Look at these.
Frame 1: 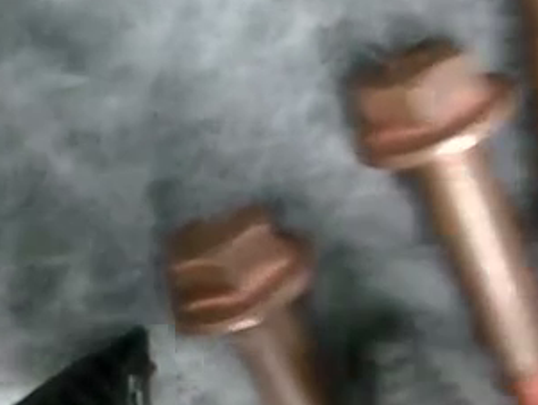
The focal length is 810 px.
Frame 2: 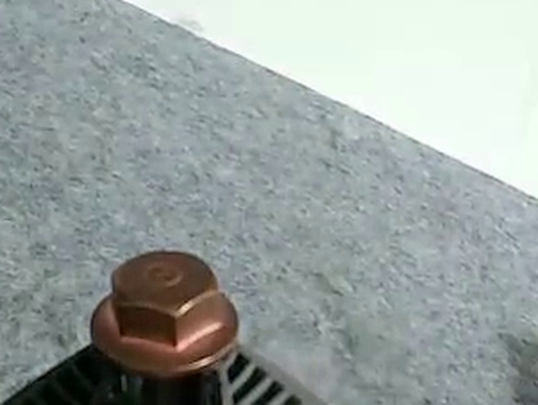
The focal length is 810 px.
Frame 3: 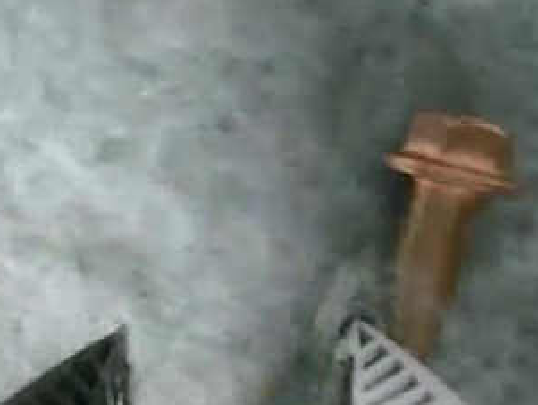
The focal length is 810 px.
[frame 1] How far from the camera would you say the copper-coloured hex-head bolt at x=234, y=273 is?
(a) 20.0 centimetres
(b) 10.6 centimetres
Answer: (b) 10.6 centimetres
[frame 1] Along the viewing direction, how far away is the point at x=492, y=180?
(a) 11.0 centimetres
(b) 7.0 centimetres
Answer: (a) 11.0 centimetres
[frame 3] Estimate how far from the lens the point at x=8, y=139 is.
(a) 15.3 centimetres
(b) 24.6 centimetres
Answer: (a) 15.3 centimetres
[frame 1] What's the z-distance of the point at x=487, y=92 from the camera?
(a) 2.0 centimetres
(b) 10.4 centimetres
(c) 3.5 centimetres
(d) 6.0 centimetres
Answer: (b) 10.4 centimetres
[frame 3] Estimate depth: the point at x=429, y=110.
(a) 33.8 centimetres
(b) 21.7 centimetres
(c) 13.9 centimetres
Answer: (c) 13.9 centimetres
